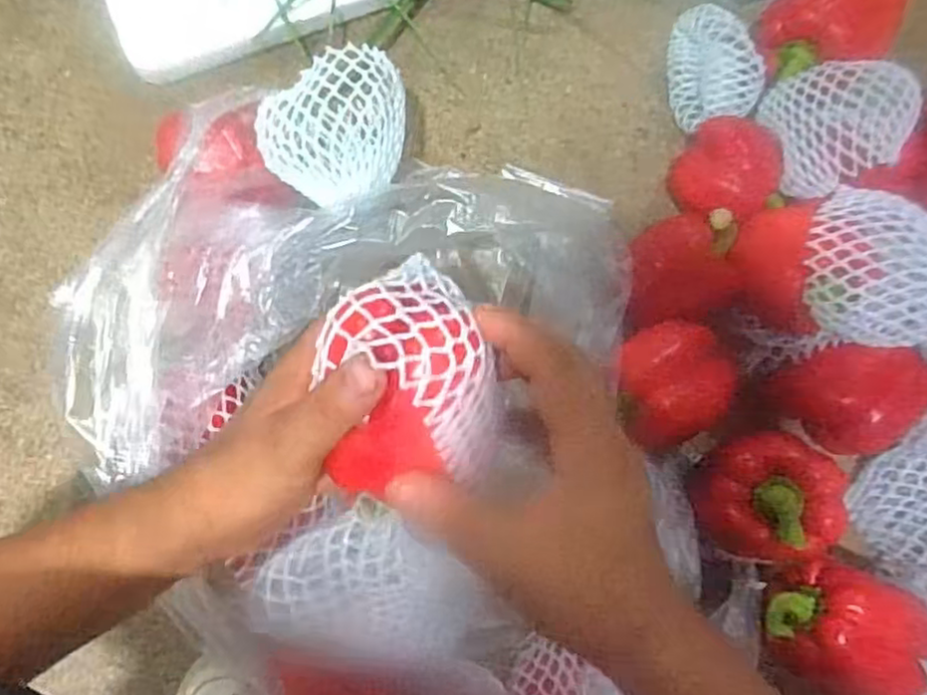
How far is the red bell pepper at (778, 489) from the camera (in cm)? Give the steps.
Endpoints: (689, 492), (846, 492)
True size ~ 12.0 cm
Size in the image = 846 - 689 = 157 px
Focal length ~ 700 px
Distance = focal length * true size / size in the image = 700 * 12.0 / 157 = 53.5 cm
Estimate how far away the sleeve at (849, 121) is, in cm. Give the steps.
Endpoints: (779, 146), (923, 91)
True size ~ 11.6 cm
Size in the image = sqrt((923 - 779)**2 + (146 - 91)**2) = 154 px
Distance = focal length * true size / size in the image = 700 * 11.6 / 154 = 52.7 cm
